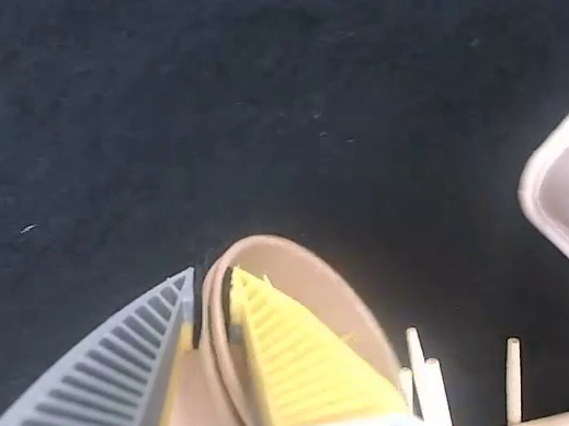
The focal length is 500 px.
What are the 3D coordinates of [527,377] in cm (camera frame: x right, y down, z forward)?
(9.9, 6.7, 21.2)

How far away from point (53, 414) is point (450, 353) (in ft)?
0.532

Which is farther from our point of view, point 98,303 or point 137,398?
point 98,303

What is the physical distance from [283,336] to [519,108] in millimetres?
124

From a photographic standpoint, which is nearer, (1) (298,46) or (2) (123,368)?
(2) (123,368)

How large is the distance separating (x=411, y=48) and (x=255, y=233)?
8.1cm

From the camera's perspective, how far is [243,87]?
16.1 centimetres

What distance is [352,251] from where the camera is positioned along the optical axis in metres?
0.184

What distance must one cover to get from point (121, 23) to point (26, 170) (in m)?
0.056

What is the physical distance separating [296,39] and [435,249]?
9.1cm

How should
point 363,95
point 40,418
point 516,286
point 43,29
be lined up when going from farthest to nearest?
point 516,286 → point 363,95 → point 43,29 → point 40,418

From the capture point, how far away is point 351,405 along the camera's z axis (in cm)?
8.6

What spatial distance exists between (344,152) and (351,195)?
1.6 centimetres

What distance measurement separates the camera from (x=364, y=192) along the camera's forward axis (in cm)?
17.8

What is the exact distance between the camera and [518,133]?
7.10 inches

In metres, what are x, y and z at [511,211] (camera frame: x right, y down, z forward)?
(0.083, 0.000, 0.189)

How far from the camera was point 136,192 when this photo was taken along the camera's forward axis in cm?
16.6

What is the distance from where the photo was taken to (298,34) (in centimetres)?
15.9

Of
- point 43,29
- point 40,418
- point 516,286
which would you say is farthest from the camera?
point 516,286

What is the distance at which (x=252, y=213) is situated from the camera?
17.4 centimetres

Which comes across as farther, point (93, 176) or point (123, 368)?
point (93, 176)

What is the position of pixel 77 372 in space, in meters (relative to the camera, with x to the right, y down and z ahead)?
(-0.038, 0.029, 0.089)

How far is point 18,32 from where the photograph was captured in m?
0.145
